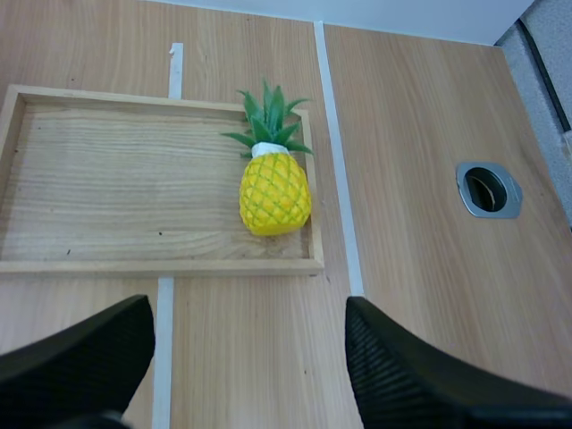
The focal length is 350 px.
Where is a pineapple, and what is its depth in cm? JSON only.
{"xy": [274, 197], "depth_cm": 25.5}
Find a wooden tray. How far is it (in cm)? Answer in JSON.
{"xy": [120, 183], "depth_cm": 29.2}
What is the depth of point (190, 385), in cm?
25.8
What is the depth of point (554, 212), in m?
0.396
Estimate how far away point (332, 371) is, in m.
0.283
